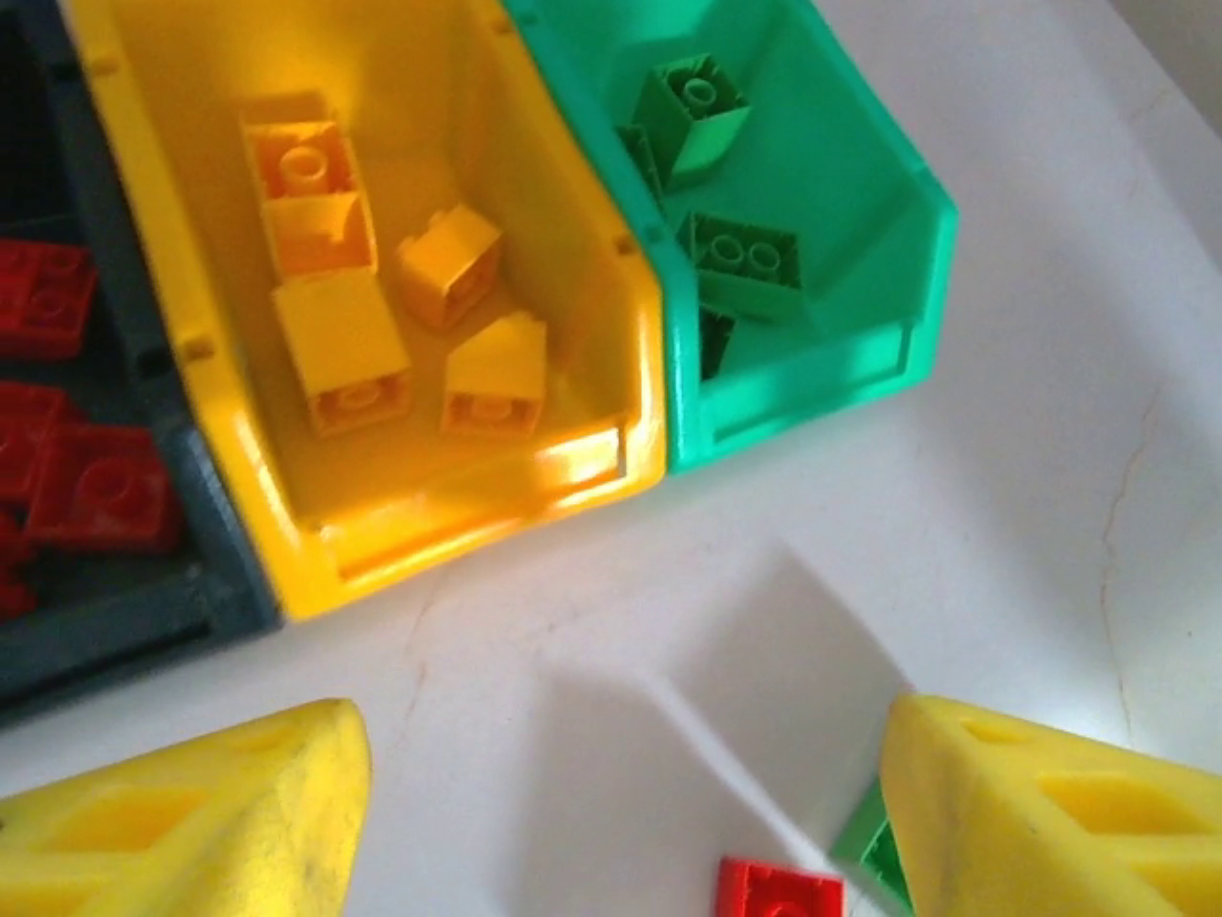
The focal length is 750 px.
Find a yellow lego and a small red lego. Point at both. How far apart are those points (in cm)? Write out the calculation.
Yellow lego: pixel (493, 371), depth: about 23.8 cm
Small red lego: pixel (753, 889), depth: about 21.4 cm
Offset in the image plane: about 17.0 cm
Depth offset = 23.8 - 21.4 = 2.4 cm
Distance = sqrt(offset in the image plane^2 + depth offset^2) = sqrt(17.0^2 + 2.4^2) = 17.2 cm
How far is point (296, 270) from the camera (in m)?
0.244
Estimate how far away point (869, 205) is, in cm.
27.8
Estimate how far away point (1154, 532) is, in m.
0.328
